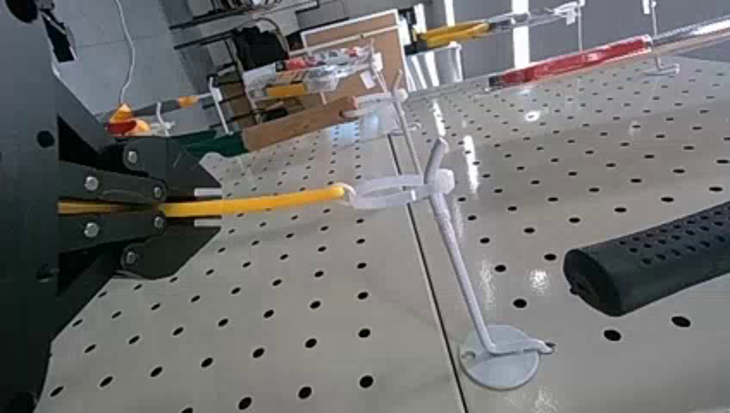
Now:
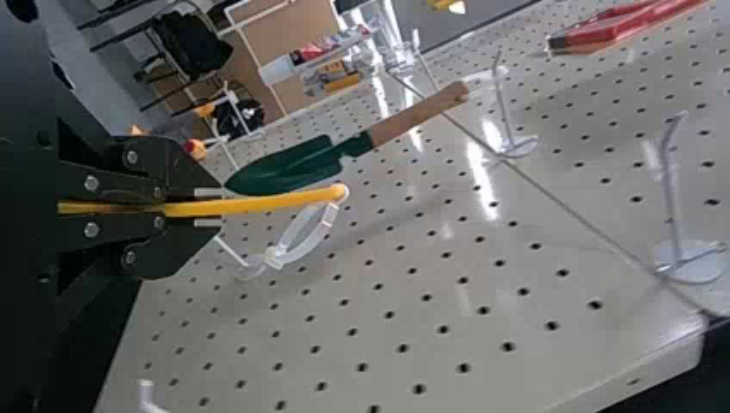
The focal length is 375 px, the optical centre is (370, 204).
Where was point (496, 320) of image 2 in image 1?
[261, 368]
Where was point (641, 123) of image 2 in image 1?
[564, 186]
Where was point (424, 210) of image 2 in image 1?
[296, 232]
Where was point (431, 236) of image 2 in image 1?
[281, 259]
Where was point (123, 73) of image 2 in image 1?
[198, 73]
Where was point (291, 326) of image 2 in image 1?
[98, 318]
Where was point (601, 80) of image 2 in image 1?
[555, 136]
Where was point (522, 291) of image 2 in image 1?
[310, 343]
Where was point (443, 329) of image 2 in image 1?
[212, 362]
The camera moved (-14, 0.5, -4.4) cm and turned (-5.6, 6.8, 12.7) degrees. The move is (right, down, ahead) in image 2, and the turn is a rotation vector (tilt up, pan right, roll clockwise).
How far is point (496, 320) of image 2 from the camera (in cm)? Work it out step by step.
Same point in image 1: (261, 368)
Lens distortion: small
Corrected for the turn = (261, 368) rotated by (5.6, -6.8, -12.7) degrees = (252, 356)
Disparity in x = 252 - 496 = -244 px
Pixels from centre = 252 - 370 = -118 px
Depth = (focal length * move right - pixels from centre * move ahead) / disparity = (375 * (-14) - (-118) * (-4.4)) / (-244) = (-5250 - 519.2) / (-244) = -5769.2 / (-244) = 23.6 cm
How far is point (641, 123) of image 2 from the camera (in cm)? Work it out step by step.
Same point in image 1: (564, 186)
Lens distortion: small
Corrected for the turn = (564, 186) rotated by (5.6, -6.8, -12.7) degrees = (501, 115)
Disparity in x = 501 - 641 = -140 px
Pixels from centre = 501 - 370 = 131 px
Depth = (focal length * move right - pixels from centre * move ahead) / disparity = (375 * (-14) - 131 * (-4.4)) / (-140) = (-5250 - (-576.4)) / (-140) = -4673.6 / (-140) = 33.4 cm
